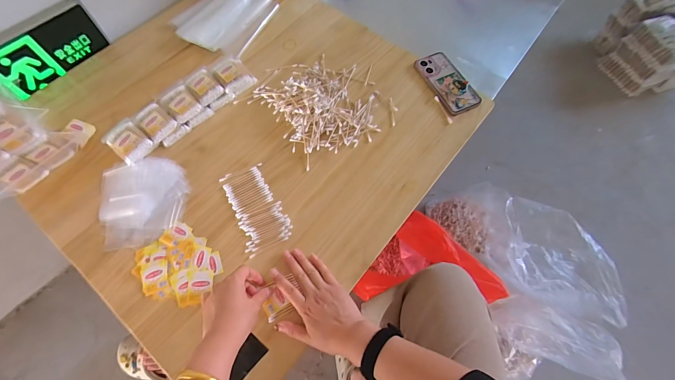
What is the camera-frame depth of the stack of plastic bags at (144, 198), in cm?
54.3
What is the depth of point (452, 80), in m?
0.645
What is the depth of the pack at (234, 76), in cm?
64.5
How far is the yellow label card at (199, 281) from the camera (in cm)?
49.9
